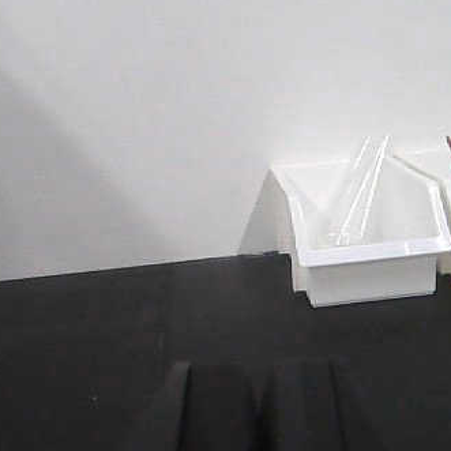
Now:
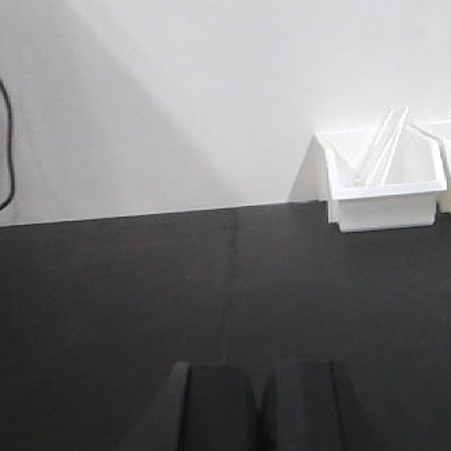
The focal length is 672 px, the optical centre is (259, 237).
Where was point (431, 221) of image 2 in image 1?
[430, 290]
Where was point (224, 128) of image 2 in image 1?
[152, 162]
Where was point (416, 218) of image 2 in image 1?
[410, 286]
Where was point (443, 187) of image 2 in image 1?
[448, 247]
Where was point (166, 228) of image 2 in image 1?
[75, 299]
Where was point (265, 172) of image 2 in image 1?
[207, 217]
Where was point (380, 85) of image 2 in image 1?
[353, 105]
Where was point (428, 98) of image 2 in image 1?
[412, 121]
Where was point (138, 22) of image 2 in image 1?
[31, 23]
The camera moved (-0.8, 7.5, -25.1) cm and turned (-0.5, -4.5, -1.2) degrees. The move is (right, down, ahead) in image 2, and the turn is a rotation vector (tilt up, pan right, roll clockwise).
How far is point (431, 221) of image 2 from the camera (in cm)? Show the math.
In image 1: (430, 290)
Lens distortion: small
With the camera's turn undone = (430, 290) rotated by (0.5, 4.5, 1.2) degrees = (486, 289)
Shift in y = 289 - 221 = 68 px
Pixels from centre = 289 - 237 = 52 px
Depth = (focal length * move down - pixels from centre * move ahead) / shift = (672 * 7.5 - 52 * (-25.1)) / 68 = (5040 - (-1305.2)) / 68 = 6345.2 / 68 = 93.3 cm
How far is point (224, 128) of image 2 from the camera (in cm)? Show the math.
In image 1: (152, 162)
Lens distortion: small
With the camera's turn undone = (152, 162) rotated by (0.5, 4.5, 1.2) degrees = (207, 155)
Shift in y = 155 - 128 = 27 px
Pixels from centre = 155 - 237 = -82 px
Depth = (focal length * move down - pixels from centre * move ahead) / shift = (672 * 7.5 - (-82) * (-25.1)) / 27 = (5040 - 2058.2) / 27 = 2981.8 / 27 = 110.4 cm
